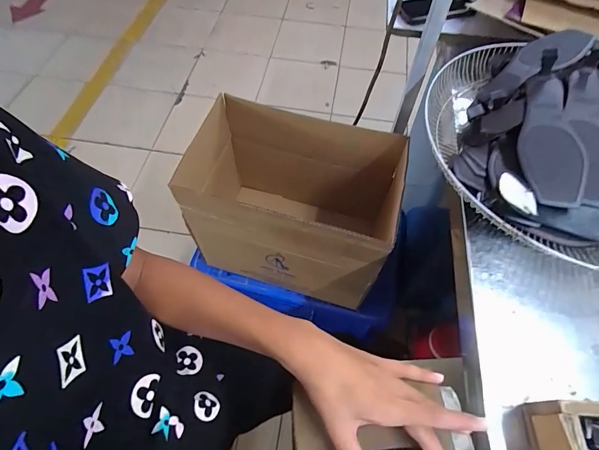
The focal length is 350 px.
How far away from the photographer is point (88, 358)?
0.28 meters

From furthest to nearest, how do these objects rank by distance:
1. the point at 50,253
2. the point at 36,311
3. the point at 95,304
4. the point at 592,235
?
the point at 592,235, the point at 95,304, the point at 50,253, the point at 36,311

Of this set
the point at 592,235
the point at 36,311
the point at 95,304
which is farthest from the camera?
the point at 592,235

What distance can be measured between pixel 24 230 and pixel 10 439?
0.425 feet

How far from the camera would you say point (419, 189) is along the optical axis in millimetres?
1055

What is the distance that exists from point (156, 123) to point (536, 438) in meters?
1.96

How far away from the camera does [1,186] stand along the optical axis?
0.754 feet

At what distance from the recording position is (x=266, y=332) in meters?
0.35

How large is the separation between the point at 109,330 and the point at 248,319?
12.7cm

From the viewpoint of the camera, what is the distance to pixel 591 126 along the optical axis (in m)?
0.46

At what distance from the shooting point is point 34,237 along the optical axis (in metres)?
0.25

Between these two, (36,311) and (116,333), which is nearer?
(36,311)

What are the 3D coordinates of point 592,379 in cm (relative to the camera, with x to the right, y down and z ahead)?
(33.7, 17.7, 40.0)

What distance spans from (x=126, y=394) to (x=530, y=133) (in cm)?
57.2

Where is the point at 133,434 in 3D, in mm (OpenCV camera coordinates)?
(-153, 193, 321)

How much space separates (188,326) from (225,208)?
33.3 cm

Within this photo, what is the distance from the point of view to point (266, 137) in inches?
35.37

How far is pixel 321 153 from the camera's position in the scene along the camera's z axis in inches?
35.03

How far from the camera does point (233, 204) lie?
0.67 metres

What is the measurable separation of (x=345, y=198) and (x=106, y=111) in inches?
59.18

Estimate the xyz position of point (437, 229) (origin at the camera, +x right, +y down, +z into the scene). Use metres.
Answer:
(0.411, 0.012, 1.036)

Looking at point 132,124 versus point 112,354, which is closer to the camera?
point 112,354
